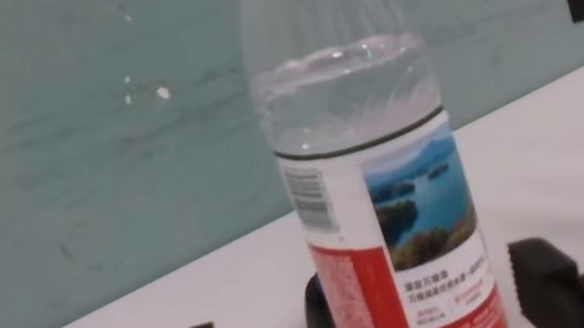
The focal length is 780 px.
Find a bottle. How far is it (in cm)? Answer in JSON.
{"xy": [345, 93], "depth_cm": 26.0}
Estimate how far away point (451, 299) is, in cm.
27.3
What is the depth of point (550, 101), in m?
0.659
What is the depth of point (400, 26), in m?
0.267
